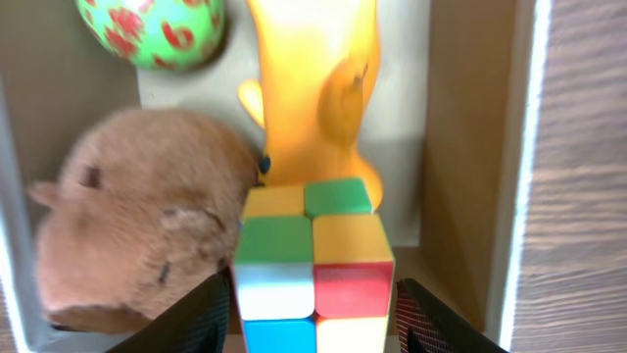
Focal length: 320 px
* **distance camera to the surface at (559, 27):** 18.7 cm
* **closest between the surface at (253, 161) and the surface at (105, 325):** The surface at (105, 325)
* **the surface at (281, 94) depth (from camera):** 14.5 cm
